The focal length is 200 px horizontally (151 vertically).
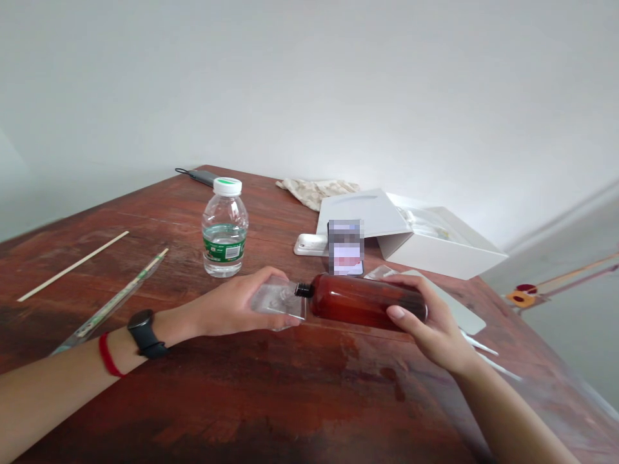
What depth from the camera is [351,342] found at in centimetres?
30.6

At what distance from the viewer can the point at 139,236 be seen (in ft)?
1.22

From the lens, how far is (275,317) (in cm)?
23.2

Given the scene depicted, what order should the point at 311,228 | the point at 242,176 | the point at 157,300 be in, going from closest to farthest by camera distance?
the point at 157,300, the point at 311,228, the point at 242,176

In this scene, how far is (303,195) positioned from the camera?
0.73 m

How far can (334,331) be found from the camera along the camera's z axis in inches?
12.33

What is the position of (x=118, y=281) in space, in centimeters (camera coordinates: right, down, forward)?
(-28.7, 9.9, 27.9)

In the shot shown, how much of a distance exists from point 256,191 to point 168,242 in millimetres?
417

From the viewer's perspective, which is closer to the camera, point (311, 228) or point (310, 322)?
point (310, 322)

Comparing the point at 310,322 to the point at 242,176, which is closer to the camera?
the point at 310,322

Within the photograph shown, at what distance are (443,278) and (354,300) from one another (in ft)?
1.31

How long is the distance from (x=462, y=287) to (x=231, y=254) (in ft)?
1.74

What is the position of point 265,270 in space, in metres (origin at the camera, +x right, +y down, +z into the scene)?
(-0.062, 0.072, 0.278)

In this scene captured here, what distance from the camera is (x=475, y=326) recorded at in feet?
1.24

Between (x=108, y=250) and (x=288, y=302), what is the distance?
0.34 m

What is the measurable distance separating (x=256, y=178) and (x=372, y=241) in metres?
0.59

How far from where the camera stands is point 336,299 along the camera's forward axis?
0.755 ft

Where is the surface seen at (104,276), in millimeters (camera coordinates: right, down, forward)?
(-311, 89, 280)

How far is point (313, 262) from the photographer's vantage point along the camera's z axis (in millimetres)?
441

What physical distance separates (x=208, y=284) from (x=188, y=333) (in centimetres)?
12.5

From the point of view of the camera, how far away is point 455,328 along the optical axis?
0.757 ft

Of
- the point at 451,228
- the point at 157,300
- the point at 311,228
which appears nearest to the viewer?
the point at 157,300
